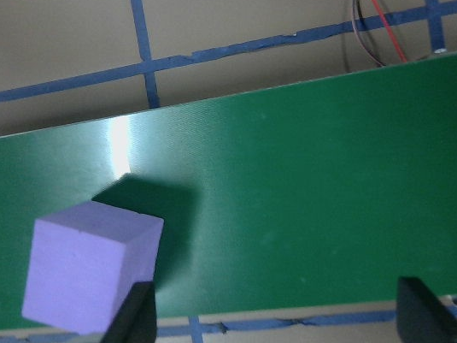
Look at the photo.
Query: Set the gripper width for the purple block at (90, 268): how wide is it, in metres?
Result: 0.080m
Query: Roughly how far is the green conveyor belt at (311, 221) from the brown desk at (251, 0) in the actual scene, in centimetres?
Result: 18.6cm
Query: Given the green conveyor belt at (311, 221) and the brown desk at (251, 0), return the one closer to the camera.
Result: the green conveyor belt
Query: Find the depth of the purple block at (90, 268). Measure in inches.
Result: 9.3in
